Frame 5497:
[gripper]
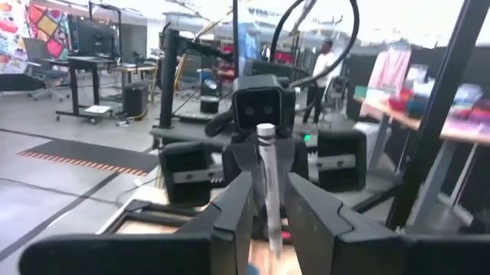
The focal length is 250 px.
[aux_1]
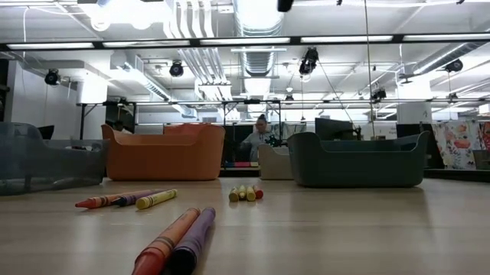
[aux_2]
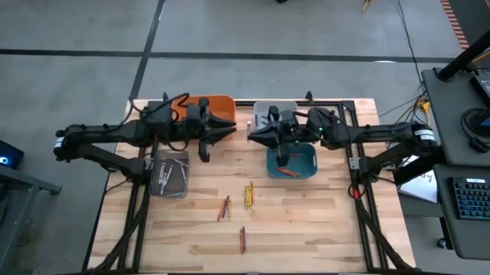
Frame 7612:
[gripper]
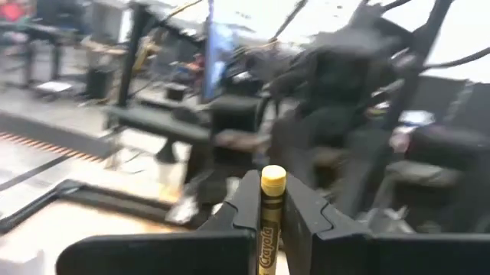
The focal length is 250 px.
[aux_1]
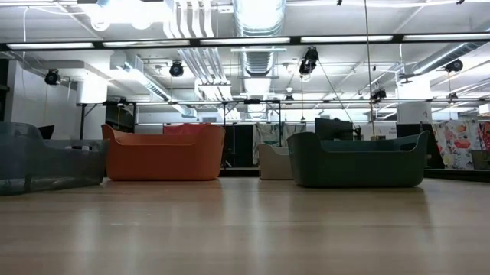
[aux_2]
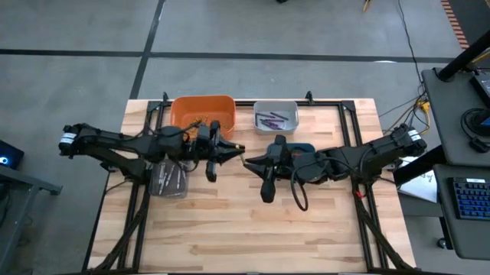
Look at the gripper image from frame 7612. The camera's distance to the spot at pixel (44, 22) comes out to 3.64 m.
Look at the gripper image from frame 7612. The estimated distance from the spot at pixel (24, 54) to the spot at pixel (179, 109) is 4.17 m.
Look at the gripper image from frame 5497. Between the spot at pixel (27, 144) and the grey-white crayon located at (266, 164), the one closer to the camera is the grey-white crayon located at (266, 164).
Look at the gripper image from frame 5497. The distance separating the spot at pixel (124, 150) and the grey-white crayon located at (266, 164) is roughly 3.38 m.
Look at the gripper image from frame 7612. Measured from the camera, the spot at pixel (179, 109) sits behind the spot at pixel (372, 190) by 0.91 m.
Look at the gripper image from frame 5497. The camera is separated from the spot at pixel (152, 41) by 4.97 m.
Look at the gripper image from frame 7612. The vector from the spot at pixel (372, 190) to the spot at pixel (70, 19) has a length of 4.87 m.
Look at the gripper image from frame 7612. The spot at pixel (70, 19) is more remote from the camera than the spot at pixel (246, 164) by 3.50 m.
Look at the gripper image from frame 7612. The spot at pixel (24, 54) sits 3.68 m from the camera.
